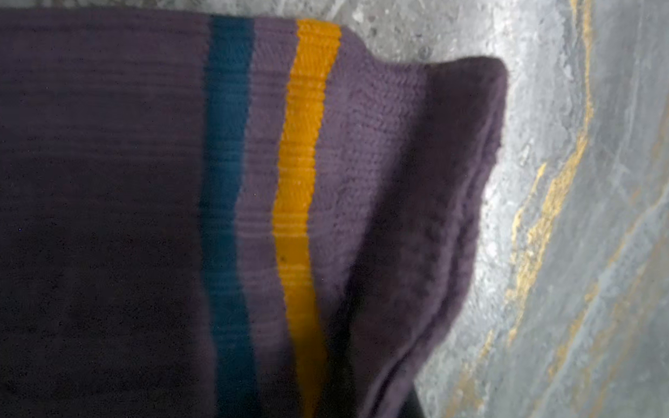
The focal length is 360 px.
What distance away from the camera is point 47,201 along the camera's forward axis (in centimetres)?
9.0

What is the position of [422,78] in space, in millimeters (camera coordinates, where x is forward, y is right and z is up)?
(86, 22, 31)

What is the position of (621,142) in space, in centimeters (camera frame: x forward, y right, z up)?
(9.2, 8.0, 1.7)

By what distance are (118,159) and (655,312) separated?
0.492ft

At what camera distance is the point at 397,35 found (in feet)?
0.283

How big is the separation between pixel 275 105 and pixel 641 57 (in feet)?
0.323

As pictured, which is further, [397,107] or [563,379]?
[563,379]

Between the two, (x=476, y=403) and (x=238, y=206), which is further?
(x=476, y=403)

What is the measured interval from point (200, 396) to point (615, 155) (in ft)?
0.404

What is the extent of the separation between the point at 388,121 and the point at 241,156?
36 mm

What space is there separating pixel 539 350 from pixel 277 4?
0.115m

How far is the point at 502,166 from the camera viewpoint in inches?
3.70

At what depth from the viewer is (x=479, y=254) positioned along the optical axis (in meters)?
0.100

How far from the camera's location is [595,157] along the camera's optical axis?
9.3 cm

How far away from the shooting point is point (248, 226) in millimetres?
90

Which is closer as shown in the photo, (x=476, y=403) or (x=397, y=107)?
(x=397, y=107)

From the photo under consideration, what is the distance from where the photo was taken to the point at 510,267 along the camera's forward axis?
101 mm

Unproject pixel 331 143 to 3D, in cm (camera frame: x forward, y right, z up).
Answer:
(8.6, 0.0, 1.5)

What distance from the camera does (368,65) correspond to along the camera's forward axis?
8.4cm

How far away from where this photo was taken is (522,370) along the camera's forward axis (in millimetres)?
108
